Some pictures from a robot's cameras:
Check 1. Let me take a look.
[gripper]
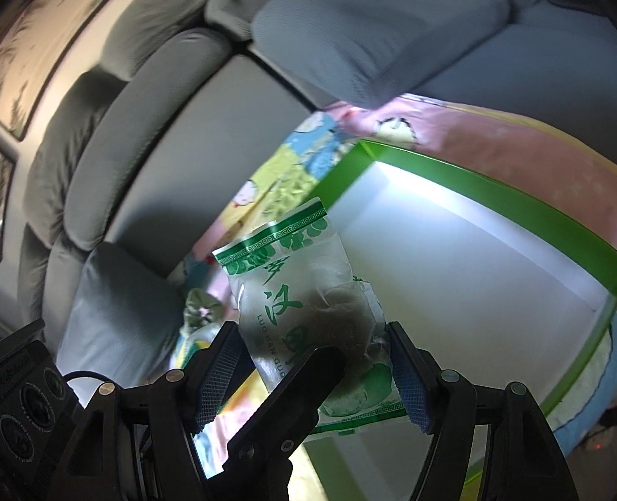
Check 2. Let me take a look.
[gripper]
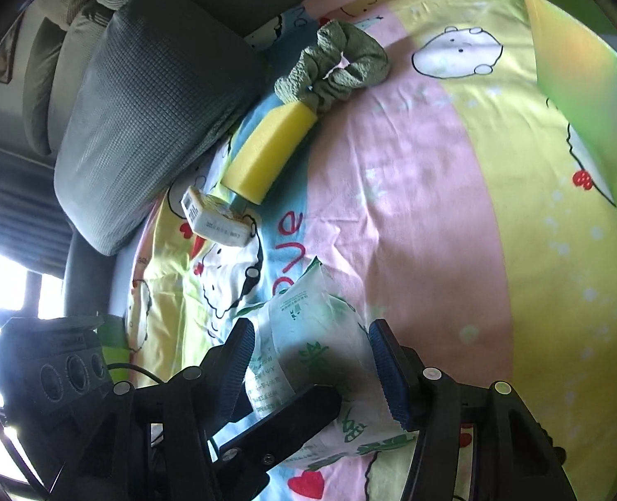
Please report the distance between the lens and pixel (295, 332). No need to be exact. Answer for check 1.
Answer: The camera is 11 cm from pixel (295, 332).
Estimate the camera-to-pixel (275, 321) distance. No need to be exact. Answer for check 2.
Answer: Pixel (275, 321) sits about 12 cm away.
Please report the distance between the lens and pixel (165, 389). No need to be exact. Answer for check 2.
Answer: The camera is 6 cm from pixel (165, 389).
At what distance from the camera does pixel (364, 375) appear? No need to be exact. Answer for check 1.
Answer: Its depth is about 10 cm.
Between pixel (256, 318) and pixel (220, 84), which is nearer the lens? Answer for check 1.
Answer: That would be pixel (256, 318).
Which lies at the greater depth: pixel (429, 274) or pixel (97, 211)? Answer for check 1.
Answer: Pixel (97, 211) sits farther back.
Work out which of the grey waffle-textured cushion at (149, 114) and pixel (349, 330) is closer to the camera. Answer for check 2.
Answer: Pixel (349, 330), by the look of it.
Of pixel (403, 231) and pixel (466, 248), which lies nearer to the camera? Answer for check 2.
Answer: Closer: pixel (466, 248)
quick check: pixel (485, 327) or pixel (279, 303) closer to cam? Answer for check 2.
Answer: Pixel (485, 327) is nearer the lens.
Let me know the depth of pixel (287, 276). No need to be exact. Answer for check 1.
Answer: 11 cm or so.
